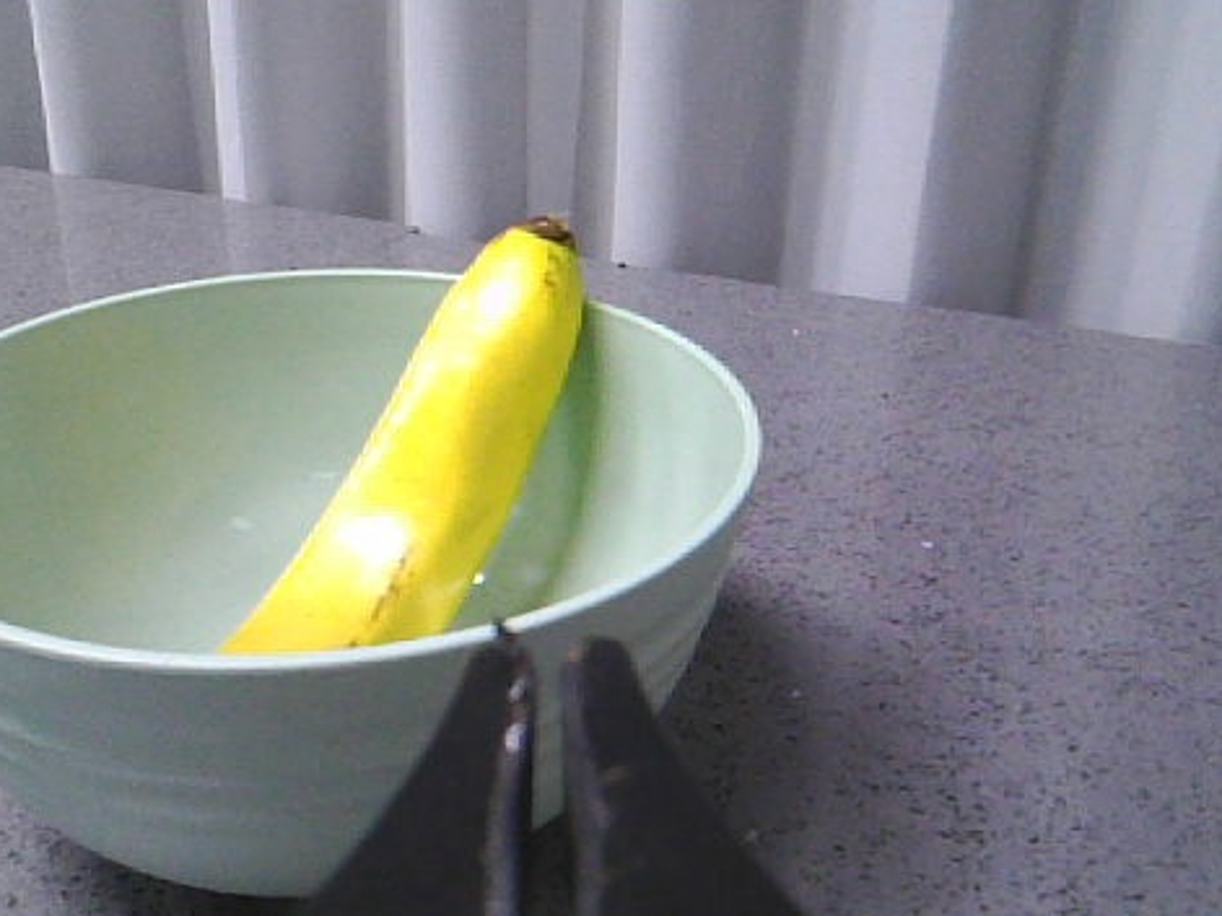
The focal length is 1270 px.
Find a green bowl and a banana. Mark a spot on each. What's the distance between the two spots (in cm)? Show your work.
Green bowl: at (79, 502), depth ~ 34.0 cm
Banana: at (390, 556), depth ~ 30.7 cm
Difference in the image plane ~ 8.7 cm
Depth difference = 34.0 - 30.7 = 3.3 cm
Distance = sqrt(difference in the image plane**2 + depth difference**2) = sqrt(8.7**2 + 3.3**2) = 9.3 cm
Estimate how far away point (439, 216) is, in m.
0.758
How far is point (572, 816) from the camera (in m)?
0.083
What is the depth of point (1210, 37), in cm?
57.0
